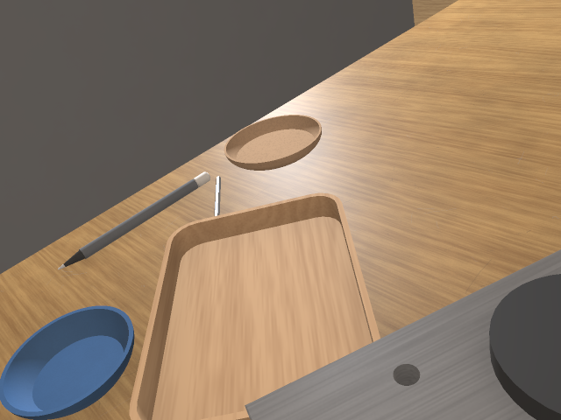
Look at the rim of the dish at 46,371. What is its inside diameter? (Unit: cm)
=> About 6.8 cm.
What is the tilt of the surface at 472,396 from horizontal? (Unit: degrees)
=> About 0°.
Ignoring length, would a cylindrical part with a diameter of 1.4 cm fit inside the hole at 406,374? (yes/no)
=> No.
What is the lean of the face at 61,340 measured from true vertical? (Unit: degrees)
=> About 41°.
